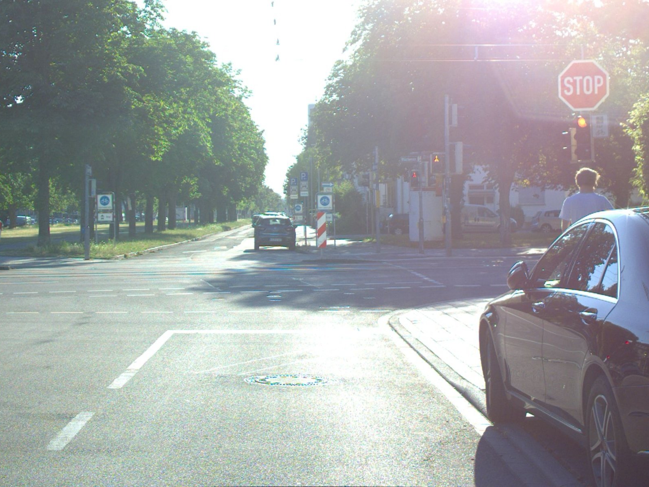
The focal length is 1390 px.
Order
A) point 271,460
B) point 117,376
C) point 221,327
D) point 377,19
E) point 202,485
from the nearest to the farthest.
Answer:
point 202,485 → point 271,460 → point 117,376 → point 221,327 → point 377,19

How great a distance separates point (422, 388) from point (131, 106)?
41.8m

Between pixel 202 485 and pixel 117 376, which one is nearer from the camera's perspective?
pixel 202 485

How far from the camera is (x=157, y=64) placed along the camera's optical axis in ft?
196

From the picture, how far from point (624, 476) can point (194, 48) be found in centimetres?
6003

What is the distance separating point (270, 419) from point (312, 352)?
5.24 meters

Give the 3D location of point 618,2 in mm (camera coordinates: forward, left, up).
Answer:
(24065, -5084, 4132)

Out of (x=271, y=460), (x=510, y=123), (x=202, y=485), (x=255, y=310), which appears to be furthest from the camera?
(x=510, y=123)

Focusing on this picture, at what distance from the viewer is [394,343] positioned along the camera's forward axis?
54.3 feet

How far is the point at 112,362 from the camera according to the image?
45.5 ft

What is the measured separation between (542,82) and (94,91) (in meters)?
16.3

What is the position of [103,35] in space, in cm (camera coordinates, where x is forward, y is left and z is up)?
(5200, 829, 773)

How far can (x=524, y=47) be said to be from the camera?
4907 centimetres

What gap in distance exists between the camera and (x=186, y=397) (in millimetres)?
10999

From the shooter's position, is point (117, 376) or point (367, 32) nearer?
point (117, 376)

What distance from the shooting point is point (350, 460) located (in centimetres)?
835

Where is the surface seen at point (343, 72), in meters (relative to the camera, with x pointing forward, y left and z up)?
(72.87, -1.01, 8.88)

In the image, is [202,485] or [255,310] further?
[255,310]

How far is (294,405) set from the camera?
10.6 metres

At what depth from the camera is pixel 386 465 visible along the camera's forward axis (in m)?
8.36

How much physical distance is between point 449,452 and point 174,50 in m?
54.3

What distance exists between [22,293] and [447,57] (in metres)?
26.0

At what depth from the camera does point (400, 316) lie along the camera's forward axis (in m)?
20.7
